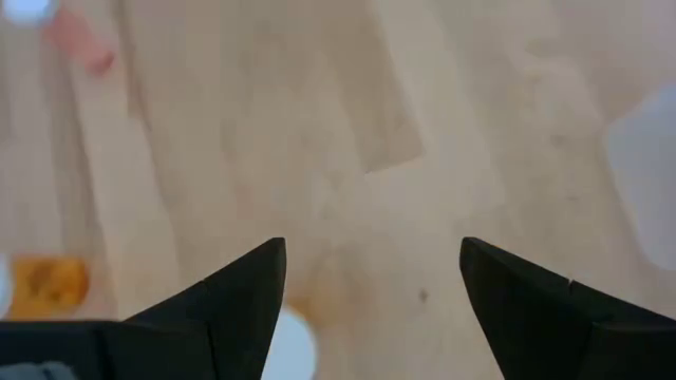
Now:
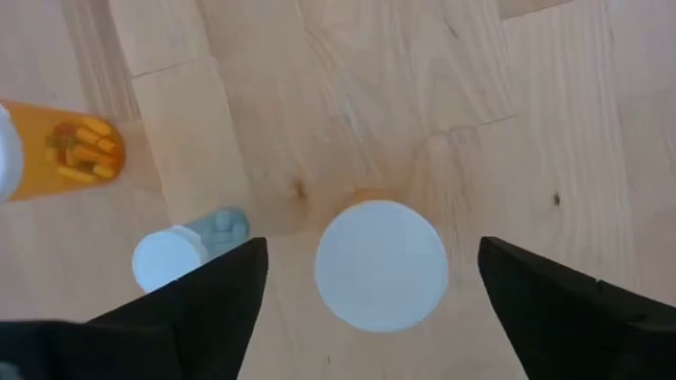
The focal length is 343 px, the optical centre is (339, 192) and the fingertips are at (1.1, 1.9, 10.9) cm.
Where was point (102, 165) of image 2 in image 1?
[70, 291]
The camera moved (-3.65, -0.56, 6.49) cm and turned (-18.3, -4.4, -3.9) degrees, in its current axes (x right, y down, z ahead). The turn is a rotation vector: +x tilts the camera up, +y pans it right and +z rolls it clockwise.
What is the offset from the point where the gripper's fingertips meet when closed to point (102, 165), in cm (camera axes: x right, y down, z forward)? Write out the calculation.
Match in image 1: (70, 291)
Lens distortion: small, but the parallax is too slight for a reliable depth
Estimated depth ≈ 16.8 cm
Right of the camera = (x - centre x) * depth / focal length = (102 - 339) * 16.8 / 343 = -11.6 cm
Down from the camera = (y - centre y) * depth / focal length = (165 - 192) * 16.8 / 343 = -1.3 cm
Offset = (right, down, depth) - fingertips = (-11.6, -1.3, 16.8) - (1.1, 1.9, 10.9) = (-12.7, -3.2, 5.9) cm
Between the fingers? no
